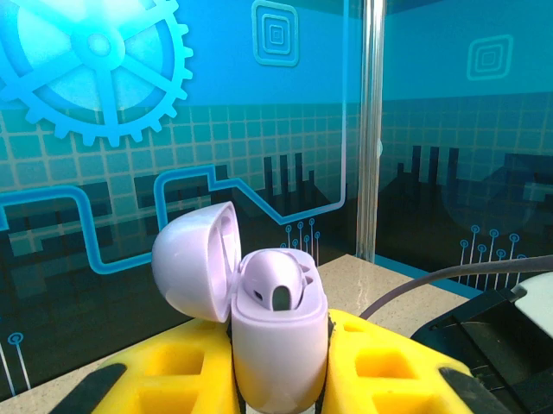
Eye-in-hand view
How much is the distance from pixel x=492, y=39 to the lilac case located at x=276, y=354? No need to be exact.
78 cm
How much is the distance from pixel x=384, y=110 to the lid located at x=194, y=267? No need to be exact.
86 cm
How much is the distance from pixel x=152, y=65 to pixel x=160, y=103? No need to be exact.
6 cm
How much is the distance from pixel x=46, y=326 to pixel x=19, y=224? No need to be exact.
16 cm
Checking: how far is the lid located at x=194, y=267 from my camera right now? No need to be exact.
6 cm
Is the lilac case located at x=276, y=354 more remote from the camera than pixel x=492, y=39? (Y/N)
N
